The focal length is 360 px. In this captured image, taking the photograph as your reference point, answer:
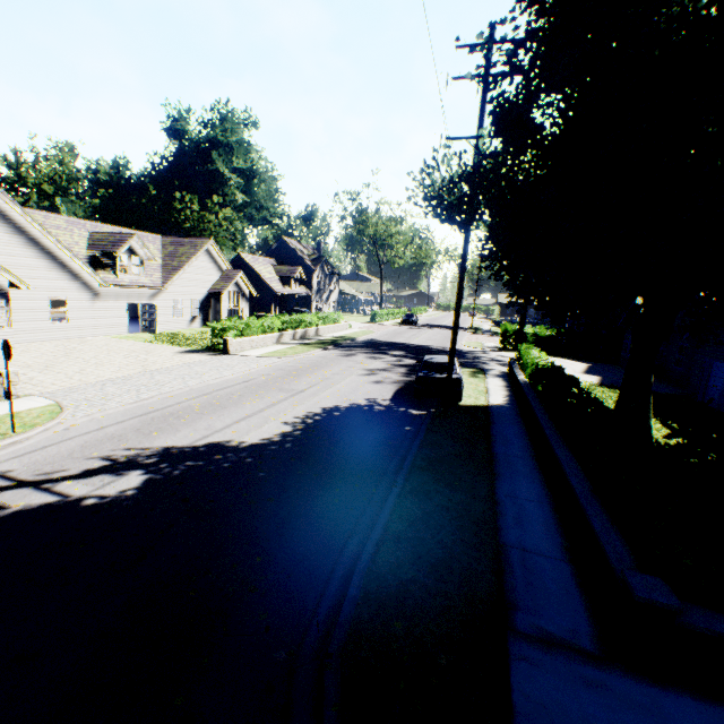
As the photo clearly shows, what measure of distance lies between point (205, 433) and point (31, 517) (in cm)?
410

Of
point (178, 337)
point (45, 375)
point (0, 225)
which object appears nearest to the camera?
point (45, 375)

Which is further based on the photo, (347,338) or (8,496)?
(347,338)

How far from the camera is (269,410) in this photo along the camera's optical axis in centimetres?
1225

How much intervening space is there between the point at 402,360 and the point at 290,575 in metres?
19.1

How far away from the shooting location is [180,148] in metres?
67.4

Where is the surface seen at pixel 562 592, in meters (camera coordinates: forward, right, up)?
(5.25, 2.91, -3.34)

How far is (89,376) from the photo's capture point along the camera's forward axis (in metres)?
14.7

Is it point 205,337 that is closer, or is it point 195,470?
point 195,470

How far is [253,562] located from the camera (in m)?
5.49

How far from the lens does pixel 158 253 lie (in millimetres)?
30938

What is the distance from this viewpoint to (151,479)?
296 inches

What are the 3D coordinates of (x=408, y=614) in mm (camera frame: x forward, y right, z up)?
(4676, 606, -3266)

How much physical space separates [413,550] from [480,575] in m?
1.05

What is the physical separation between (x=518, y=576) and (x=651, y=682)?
1709mm

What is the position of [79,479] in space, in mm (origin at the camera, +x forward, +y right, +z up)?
(7332, -5717, -2371)

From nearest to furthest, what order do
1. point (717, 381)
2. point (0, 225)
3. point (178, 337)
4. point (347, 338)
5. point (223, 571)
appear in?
point (223, 571)
point (717, 381)
point (0, 225)
point (178, 337)
point (347, 338)

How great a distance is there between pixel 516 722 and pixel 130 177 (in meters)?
90.9

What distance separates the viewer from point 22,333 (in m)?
19.8

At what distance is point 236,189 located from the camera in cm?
6925

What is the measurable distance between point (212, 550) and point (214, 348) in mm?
18143

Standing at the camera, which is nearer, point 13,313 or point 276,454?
point 276,454

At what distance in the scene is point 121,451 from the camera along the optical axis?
8.59 m
